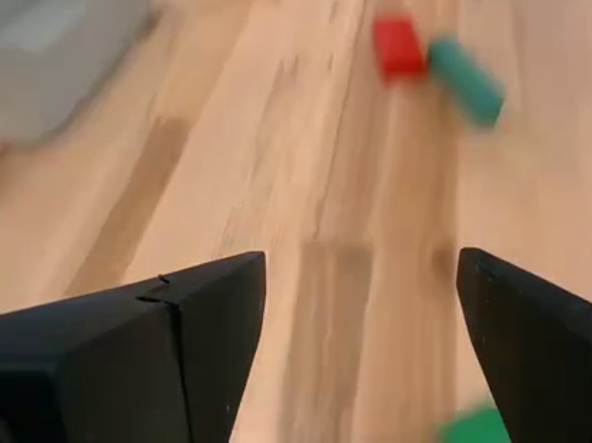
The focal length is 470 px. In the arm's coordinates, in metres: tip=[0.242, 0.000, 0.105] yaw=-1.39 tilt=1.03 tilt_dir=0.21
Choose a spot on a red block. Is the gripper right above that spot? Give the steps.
Red block: pixel (396, 46)
Where the gripper would land: (356, 405)
Gap right in the image ~ 0.041 m
Gap up in the image ~ 0.241 m
Image right, in the arm's axes = (cos(yaw), sin(yaw)) = (cos(-1.39), sin(-1.39)) = (0.180, -0.984)
Image up, in the arm's axes = (-sin(yaw), cos(yaw)) = (0.984, 0.180)
Move = gap right * image right + gap up * image up = 0.041 * (0.180, -0.984) + 0.241 * (0.984, 0.180) = (0.245, 0.003) m
Target = tip + move = (0.242, 0.000) + (0.245, 0.003) = (0.487, 0.003) m
Distance to move = sqrt(0.245**2 + 0.003**2) = 0.245 m
Lined up (within 0.02 m)? 0.245 >= 0.02, so no
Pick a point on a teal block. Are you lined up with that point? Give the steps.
Teal block: pixel (466, 79)
Where the gripper would land: (356, 405)
Gap right in the image ~ 0.080 m
Gap up in the image ~ 0.190 m
Image right, in the arm's axes = (cos(yaw), sin(yaw)) = (cos(-1.39), sin(-1.39)) = (0.180, -0.984)
Image up, in the arm's axes = (-sin(yaw), cos(yaw)) = (0.984, 0.180)
Move = gap right * image right + gap up * image up = 0.080 * (0.180, -0.984) + 0.190 * (0.984, 0.180) = (0.201, -0.045) m
Target = tip + move = (0.242, 0.000) + (0.201, -0.045) = (0.443, -0.045) m
Distance to move = sqrt(0.201**2 + (-0.045)**2) = 0.206 m
Lined up (within 0.02 m)? 0.206 >= 0.02, so no
